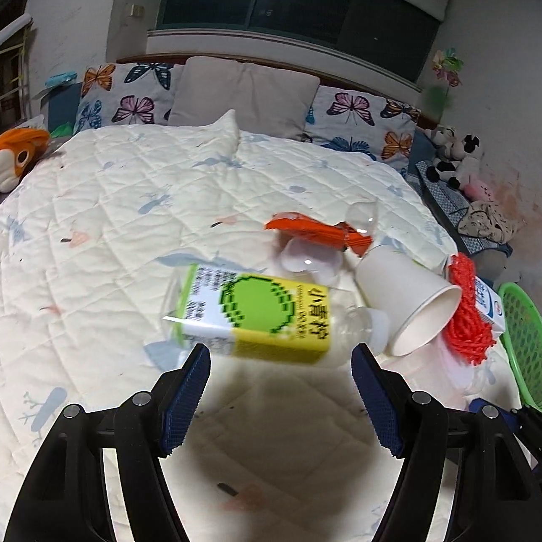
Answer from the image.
Teleop here, how wide is the bottle so I can set the jaws? Roughly is fine.
=> Somewhere near 0.06 m.
